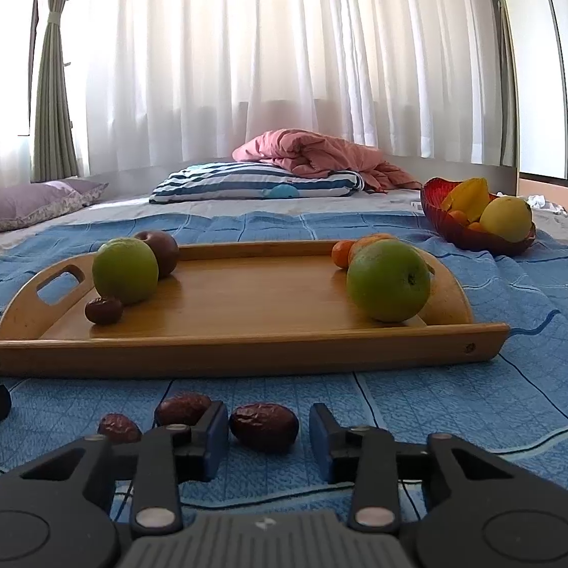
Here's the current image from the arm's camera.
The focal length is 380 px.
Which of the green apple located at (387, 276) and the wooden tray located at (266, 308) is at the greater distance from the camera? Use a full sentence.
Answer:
Of the green apple located at (387, 276) and the wooden tray located at (266, 308), the more remote from the camera is the wooden tray.
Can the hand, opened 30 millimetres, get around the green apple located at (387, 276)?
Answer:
No
